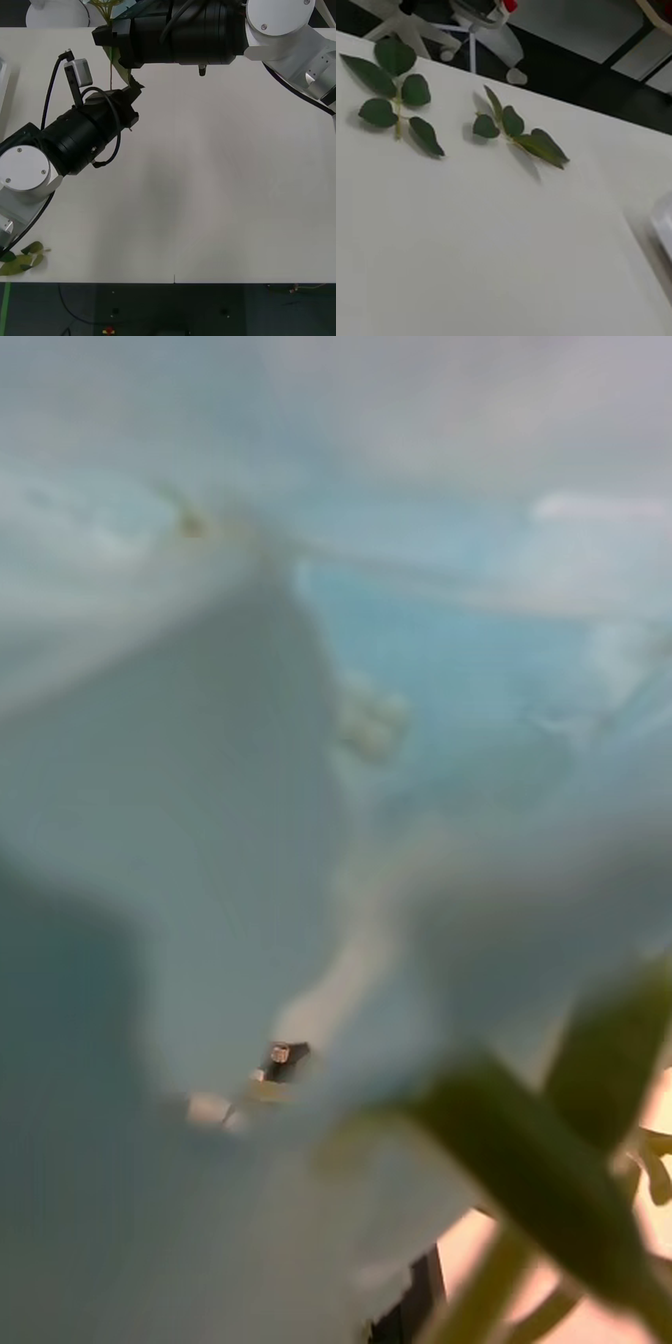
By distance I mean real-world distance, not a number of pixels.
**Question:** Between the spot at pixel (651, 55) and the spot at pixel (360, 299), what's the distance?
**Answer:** Around 335.5 cm, point to point.

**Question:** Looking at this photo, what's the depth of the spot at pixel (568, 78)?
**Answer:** That's 287.3 cm.

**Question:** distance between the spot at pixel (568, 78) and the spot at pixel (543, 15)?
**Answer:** 35.9 cm

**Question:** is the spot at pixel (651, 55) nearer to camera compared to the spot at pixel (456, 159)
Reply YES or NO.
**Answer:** NO

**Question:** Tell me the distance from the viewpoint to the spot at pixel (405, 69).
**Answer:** Roughly 52.2 cm from the viewpoint.

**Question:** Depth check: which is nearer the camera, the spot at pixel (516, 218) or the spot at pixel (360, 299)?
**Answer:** The spot at pixel (360, 299), I think.

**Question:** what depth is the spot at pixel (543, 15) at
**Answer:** It's roughly 276.4 cm from the lens.

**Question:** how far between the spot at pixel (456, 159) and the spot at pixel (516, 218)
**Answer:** 7.8 cm or so.

